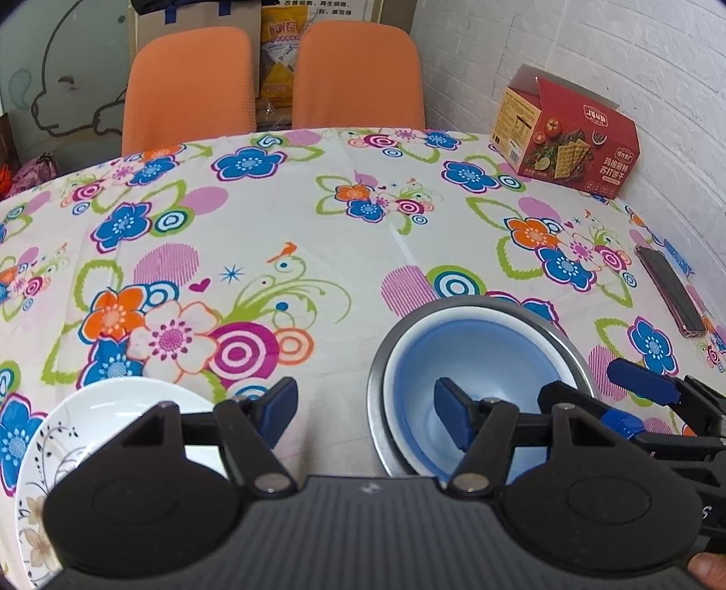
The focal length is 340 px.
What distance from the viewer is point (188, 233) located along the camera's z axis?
0.28 meters

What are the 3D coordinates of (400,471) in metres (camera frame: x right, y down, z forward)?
(0.011, 0.075, 0.136)

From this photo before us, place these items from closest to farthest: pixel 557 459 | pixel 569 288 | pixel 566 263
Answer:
pixel 557 459 → pixel 569 288 → pixel 566 263

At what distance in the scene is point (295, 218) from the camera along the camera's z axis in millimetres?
308

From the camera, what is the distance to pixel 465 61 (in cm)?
80.9

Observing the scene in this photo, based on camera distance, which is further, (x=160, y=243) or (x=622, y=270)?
(x=622, y=270)

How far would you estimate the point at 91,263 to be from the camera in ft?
0.77

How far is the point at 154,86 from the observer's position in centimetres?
58.3

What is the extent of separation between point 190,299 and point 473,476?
238mm

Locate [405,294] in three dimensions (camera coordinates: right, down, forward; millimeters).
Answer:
(24, -6, 265)

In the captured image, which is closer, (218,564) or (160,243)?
(218,564)

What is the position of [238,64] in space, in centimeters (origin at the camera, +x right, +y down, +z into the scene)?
(-32.9, -57.4, 61.8)

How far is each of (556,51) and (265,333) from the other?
0.80 m

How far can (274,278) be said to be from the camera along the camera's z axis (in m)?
0.26

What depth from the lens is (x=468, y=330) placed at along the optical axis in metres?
0.20

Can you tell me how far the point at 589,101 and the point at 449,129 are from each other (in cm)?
66.2

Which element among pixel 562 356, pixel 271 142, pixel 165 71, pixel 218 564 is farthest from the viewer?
pixel 165 71

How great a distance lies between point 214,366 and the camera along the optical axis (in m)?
0.20

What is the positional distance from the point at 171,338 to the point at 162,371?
2.7cm

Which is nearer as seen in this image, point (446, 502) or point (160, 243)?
point (446, 502)

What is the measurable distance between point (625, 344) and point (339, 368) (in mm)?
277

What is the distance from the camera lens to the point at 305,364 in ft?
0.70

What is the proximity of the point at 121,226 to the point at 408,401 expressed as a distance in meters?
0.32
